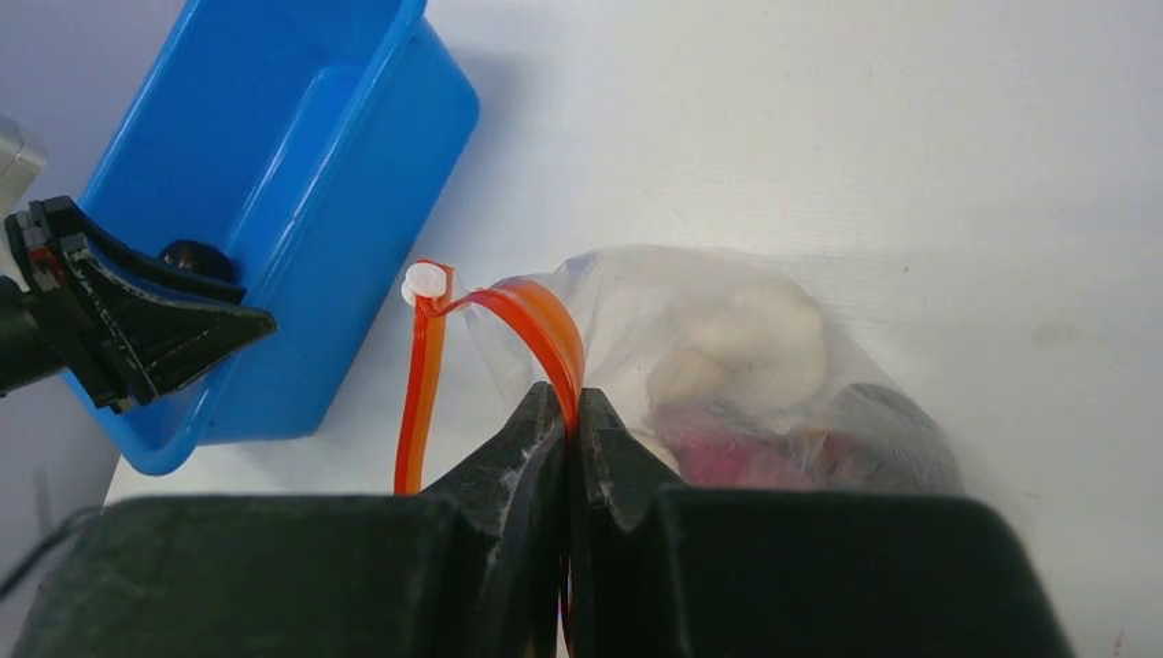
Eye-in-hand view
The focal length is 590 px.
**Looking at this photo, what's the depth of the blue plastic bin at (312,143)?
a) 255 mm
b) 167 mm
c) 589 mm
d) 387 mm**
c) 589 mm

